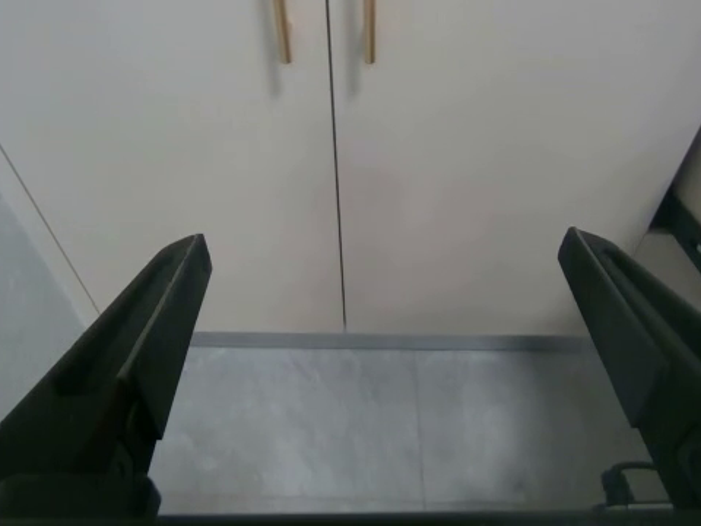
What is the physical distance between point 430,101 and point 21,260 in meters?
0.565

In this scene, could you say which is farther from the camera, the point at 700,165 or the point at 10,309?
the point at 10,309

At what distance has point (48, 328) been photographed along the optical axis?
2.213 ft

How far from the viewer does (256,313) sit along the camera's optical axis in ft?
2.398

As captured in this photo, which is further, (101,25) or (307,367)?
(307,367)

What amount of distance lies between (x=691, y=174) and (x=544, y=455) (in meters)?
0.449

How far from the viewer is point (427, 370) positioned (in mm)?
819

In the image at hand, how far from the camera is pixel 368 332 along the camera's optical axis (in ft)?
2.481

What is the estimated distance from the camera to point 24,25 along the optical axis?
45.3 centimetres

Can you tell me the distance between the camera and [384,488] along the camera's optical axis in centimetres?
68.9

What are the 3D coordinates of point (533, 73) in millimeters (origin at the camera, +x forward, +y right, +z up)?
(473, 186, 191)

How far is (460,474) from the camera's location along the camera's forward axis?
70.0 centimetres

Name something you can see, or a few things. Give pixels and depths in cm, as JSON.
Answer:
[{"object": "cabinet doors", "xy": [470, 146], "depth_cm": 52.9}]

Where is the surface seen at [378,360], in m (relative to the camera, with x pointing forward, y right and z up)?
(0.834, 0.052, -0.173)

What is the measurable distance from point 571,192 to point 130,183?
21.14 inches

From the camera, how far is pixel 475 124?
20.14 inches

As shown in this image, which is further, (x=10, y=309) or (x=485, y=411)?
(x=485, y=411)

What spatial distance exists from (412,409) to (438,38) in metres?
0.558
